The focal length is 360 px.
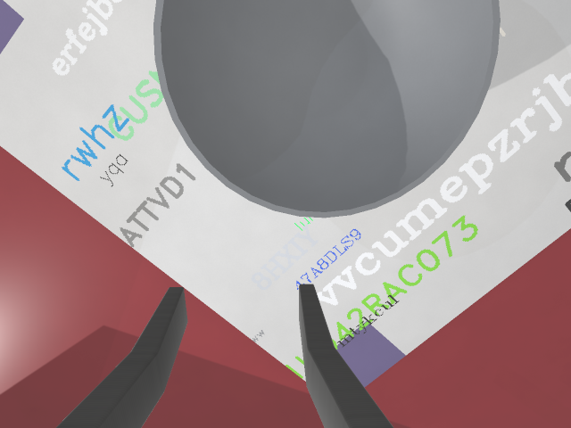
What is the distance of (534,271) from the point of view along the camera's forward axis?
258 mm

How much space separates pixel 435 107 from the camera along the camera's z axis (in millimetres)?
186

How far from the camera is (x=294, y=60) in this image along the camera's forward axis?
203 mm

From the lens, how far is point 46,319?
0.261 metres

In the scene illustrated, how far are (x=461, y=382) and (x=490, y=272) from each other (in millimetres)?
100

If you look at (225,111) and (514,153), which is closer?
(225,111)

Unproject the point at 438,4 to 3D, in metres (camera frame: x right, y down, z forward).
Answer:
(0.073, -0.100, 0.174)

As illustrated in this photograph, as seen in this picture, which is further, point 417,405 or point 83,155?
point 417,405

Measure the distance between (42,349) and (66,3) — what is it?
0.234m

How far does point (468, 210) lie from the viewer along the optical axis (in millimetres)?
239

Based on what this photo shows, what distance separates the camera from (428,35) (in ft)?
0.605

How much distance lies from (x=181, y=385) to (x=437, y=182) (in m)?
0.240

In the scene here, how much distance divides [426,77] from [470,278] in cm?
14.5

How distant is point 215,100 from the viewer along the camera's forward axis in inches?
7.54

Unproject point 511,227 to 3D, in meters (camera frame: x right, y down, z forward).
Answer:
(0.151, 0.009, 0.244)

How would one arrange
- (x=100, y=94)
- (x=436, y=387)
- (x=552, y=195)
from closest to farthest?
(x=100, y=94) < (x=552, y=195) < (x=436, y=387)

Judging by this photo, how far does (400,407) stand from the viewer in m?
0.296
